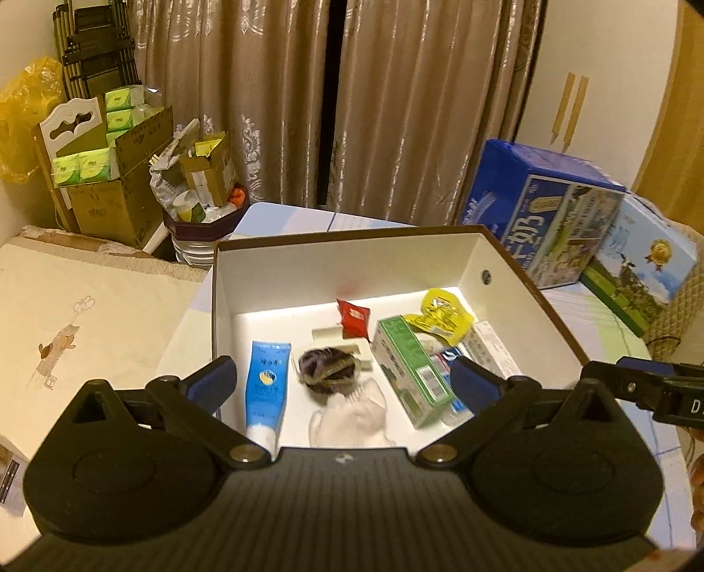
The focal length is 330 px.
**Question:** What distance is pixel column 342, row 300 from the camera at?
**Answer:** Approx. 416 mm

**Question:** For this image, determine the depth of pixel column 410, row 306.
**Answer:** Approx. 450 mm

**Question:** what is distance between pixel column 342, row 300 and pixel column 489, row 247
**Answer:** Approx. 207 mm

**Question:** Depth of pixel column 232, row 50 minus depth of pixel column 477, row 31?
**Answer:** Approx. 224 mm

**Question:** How much further from the camera does pixel column 544, row 62 appear to be than pixel column 489, row 247?
**Answer:** Approx. 447 mm

**Question:** Say how far pixel column 410, row 306 is from pixel column 232, row 50.
**Answer:** Approx. 1418 mm

